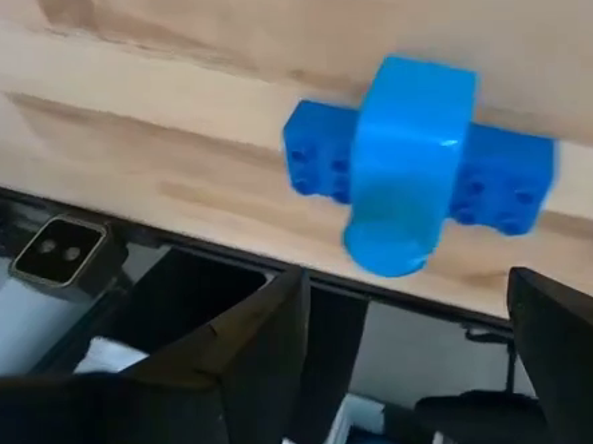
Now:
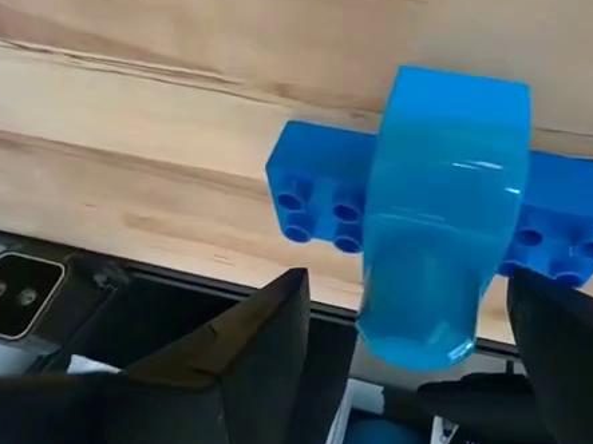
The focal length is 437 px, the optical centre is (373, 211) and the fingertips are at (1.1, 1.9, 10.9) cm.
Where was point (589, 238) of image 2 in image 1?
[520, 189]
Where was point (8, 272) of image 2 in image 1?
[57, 233]
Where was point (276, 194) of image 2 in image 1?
[289, 151]
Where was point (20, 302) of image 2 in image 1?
[66, 258]
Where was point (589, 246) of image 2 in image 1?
[520, 195]
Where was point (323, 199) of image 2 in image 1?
[324, 160]
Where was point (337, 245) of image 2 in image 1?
[334, 197]
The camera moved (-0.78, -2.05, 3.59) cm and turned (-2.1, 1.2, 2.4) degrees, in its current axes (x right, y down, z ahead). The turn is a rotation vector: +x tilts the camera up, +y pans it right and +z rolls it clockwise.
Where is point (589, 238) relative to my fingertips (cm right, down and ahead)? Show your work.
In image 1: (520, 189)
Lens distortion: small
Without the rotation = (520, 189) rotated by (2.1, -1.2, -2.4) degrees = (509, 167)
Parallax in x = 509 − 589 = -80 px
Pixels from centre = 509 − 373 = 136 px
Depth = (focal length × move right − pixels from centre × move ahead) ÷ parallax = (437 × (-0.78) − 136 × 3.59) ÷ (-80) = (-340.86 − 488.24) ÷ (-80) = -829.1 ÷ (-80) = 10.4 cm
Right of the camera = (x − centre x) × depth ÷ focal length = (589 − 373) × 10.4 ÷ 437 = 5.1 cm
Down from the camera = (y − centre y) × depth ÷ focal length = (238 − 211) × 10.4 ÷ 437 = 0.6 cm
From the fingertips = (right, down, depth) − fingertips = (5.1, 0.6, 10.4) − (1.1, 1.9, 10.9) = (4.0, -1.3, -0.5) cm
Between the fingers? maybe
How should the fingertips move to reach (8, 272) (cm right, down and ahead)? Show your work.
In image 1: (57, 233)
Lens distortion: small
Without the rotation = (57, 233) rotated by (2.1, -1.2, -2.4) degrees = (44, 231)
Parallax in y = 231 − 272 = -41 px
Pixels from centre = 231 − 211 = 20 px
Depth = (focal length × move down − pixels from centre × move ahead) ÷ parallax = (437 × (-2.05) − 20 × 3.59) ÷ (-41) = (-895.85 − 71.8) ÷ (-41) = -967.65 ÷ (-41) = 23.6 cm
Right of the camera ≈ -20.0 cm
Down from the camera ≈ 3.4 cm
From the fingertips = (right, down, depth) − fingertips = (-20.0, 3.4, 23.6) − (1.1, 1.9, 10.9) = (-21.1, 1.5, 12.7) cm
Between the fingers? no
